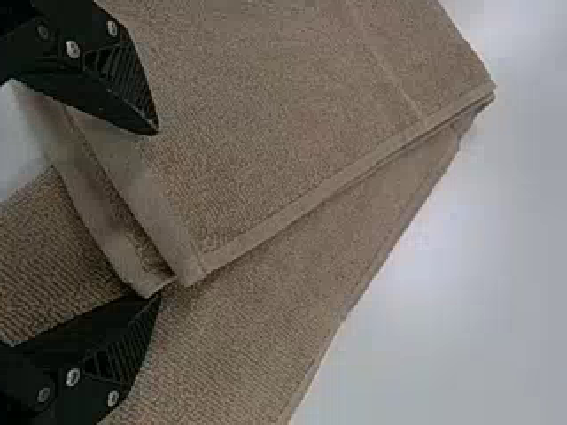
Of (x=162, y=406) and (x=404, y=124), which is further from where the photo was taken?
(x=404, y=124)

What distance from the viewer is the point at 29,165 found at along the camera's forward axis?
192mm

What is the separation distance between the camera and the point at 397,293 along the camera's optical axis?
0.264 m

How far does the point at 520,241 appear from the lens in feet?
1.101

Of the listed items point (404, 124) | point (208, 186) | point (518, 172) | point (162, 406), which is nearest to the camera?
point (162, 406)

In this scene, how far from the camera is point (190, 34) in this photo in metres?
0.250

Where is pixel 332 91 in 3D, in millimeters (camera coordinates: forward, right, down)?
(291, 37, -93)

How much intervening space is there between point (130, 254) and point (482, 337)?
259mm

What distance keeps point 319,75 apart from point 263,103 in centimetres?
6.0

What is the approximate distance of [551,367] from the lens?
0.314 metres

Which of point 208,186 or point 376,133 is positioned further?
point 376,133

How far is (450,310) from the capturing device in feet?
0.923

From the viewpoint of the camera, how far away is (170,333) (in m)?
0.205

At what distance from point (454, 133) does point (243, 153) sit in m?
0.199

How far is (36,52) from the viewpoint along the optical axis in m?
0.122

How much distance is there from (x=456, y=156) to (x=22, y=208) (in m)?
0.311

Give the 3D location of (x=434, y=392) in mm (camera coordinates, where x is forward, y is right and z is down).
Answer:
(258, 104, 123)

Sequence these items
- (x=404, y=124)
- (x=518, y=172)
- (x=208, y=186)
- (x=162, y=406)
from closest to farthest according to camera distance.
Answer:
(x=162, y=406), (x=208, y=186), (x=404, y=124), (x=518, y=172)

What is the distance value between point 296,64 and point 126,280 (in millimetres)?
190

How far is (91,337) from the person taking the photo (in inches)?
5.93

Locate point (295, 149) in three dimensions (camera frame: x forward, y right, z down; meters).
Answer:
(0.260, 0.008, -0.043)

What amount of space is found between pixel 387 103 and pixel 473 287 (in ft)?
0.538

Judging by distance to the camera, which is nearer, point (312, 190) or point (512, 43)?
point (312, 190)
